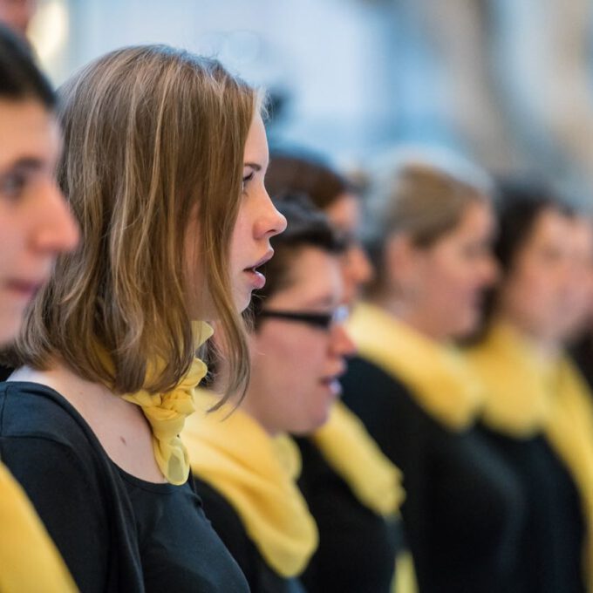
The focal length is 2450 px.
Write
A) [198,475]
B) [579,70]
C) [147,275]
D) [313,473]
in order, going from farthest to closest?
[579,70] > [313,473] > [198,475] > [147,275]

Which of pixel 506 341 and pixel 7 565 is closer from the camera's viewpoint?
pixel 7 565

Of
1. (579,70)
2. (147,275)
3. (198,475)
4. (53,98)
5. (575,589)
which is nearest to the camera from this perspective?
(53,98)

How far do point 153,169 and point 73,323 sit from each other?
0.20m

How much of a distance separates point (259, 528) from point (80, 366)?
0.89m

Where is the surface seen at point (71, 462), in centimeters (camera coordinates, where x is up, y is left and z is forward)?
(-17, 24, 258)

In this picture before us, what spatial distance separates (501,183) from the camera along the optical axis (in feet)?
24.8

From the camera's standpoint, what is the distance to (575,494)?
22.6ft

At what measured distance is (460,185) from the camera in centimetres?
624

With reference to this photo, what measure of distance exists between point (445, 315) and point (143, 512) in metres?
3.53

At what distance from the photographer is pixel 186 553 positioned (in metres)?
2.83

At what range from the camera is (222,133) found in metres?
2.83

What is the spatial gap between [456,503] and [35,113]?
3.46 meters

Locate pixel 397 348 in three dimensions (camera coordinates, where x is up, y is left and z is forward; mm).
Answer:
(-121, -235, 5711)

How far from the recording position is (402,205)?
19.9 ft

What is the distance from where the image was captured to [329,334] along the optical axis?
4164mm

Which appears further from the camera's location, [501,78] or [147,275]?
[501,78]

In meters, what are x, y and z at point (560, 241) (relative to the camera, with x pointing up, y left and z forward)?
(0.16, -0.79, 7.30)

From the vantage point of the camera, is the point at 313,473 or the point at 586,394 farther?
the point at 586,394

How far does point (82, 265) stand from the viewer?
2807mm

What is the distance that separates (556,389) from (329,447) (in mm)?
3038

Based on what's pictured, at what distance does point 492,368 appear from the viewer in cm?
693

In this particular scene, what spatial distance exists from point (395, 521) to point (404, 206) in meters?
1.25
